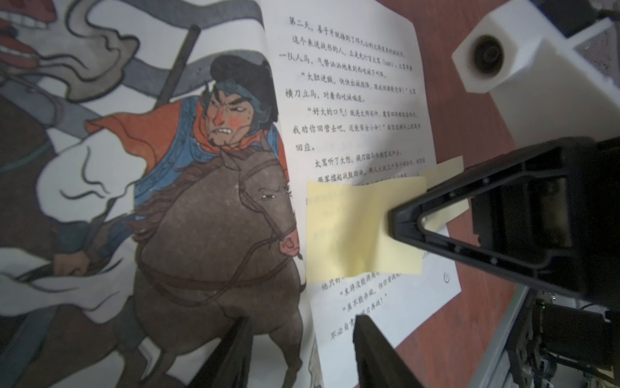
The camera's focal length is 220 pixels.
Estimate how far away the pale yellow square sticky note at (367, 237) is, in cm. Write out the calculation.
True size: about 5.1 cm
Edge pixels: (364, 185), (369, 271)
Size in pixels = sqrt((369 - 364)^2 + (271 - 185)^2) = 86 px
Distance from the camera = focal length * true size / size in pixels = 220 * 5.1 / 86 = 13.0 cm
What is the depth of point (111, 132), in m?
0.07
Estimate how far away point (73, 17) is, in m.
0.07
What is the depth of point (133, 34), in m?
0.08
